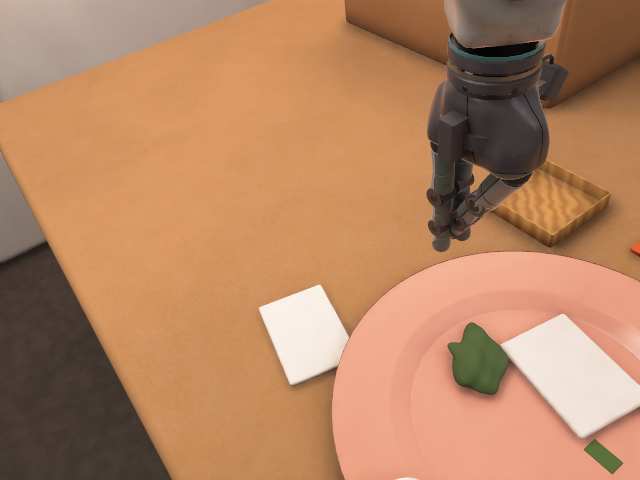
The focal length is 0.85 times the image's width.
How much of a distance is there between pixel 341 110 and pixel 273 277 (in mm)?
438

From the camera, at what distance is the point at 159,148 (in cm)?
104.4

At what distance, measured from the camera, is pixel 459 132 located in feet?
1.198

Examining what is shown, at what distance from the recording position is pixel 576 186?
0.825 m

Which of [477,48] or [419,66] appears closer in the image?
[477,48]

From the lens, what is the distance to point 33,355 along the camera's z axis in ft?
5.381

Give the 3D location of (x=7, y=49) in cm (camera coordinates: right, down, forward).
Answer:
(-87.8, -53.5, 154.5)

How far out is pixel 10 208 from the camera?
184.6cm

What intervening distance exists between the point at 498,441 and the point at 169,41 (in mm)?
1232

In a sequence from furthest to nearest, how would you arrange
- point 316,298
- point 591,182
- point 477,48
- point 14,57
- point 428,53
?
1. point 14,57
2. point 428,53
3. point 591,182
4. point 316,298
5. point 477,48

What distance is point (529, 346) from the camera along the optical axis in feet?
2.074

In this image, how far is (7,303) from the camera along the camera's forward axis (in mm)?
1808

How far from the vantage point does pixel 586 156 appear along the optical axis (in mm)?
885

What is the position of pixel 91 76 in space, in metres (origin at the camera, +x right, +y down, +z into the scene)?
(-0.541, -0.387, 1.302)

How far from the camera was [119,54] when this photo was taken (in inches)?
68.24

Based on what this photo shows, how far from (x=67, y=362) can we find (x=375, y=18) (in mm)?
1271

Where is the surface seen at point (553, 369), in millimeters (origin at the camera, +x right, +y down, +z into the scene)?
(258, 143, 608)

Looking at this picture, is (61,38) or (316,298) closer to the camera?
(316,298)

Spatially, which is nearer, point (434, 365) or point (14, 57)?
point (434, 365)

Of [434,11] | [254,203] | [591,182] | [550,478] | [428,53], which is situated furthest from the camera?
[428,53]

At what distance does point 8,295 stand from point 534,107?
1.910 metres

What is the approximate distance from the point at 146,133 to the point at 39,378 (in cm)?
90.6

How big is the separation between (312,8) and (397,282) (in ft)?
3.208
